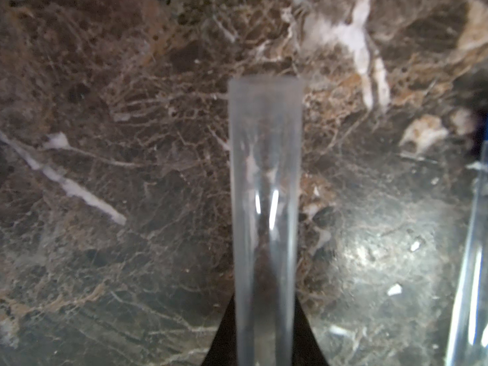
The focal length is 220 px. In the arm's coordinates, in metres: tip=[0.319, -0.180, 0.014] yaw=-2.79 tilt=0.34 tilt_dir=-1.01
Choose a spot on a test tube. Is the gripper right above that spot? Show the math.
Test tube: pixel (259, 311)
Spot straight below the gripper: (260, 293)
Gap right in the picture: about 0.001 m
Gap up in the picture: about 0.007 m, ignoring height (the point only appears below the landing spot because of the viewpoint)
Picture right, in the arm's axes = (cos(yaw), sin(yaw)) = (cos(-2.79), sin(-2.79)) = (-0.939, -0.344)
Picture up, in the arm's axes = (-sin(yaw), cos(yaw)) = (0.344, -0.939)
Move = gap right * picture right + gap up * picture up = 0.001 * (-0.939, -0.344) + 0.007 * (0.344, -0.939) = (0.001, -0.007) m
New position = tip + move = (0.319, -0.180) + (0.001, -0.007) = (0.320, -0.187) m
Distance to move = sqrt(0.001^2 + (-0.007)^2) = 0.007 m
Lined up (within 0.02 m)? 0.007 < 0.02, so yes
